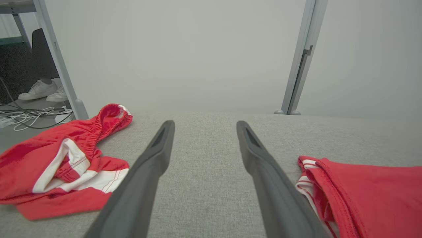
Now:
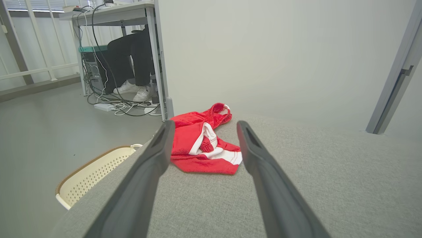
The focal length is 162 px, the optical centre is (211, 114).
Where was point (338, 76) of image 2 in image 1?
[252, 60]
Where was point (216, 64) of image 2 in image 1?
[127, 55]
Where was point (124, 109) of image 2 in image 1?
[27, 121]
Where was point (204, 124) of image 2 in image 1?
[64, 142]
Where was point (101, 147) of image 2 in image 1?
out of view
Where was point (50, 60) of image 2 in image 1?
out of view
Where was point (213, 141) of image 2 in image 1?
[77, 164]
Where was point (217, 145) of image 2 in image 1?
[87, 168]
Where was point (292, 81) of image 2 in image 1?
[212, 68]
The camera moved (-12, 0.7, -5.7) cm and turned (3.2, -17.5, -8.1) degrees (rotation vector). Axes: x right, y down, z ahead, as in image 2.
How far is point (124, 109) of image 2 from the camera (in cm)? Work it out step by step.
Same point in image 1: (27, 121)
Lens distortion: too large to triangulate
Estimated depth ~ 143.9 cm
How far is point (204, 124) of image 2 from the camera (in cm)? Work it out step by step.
Same point in image 1: (64, 142)
Lens distortion: too large to triangulate
Estimated depth ~ 31.9 cm
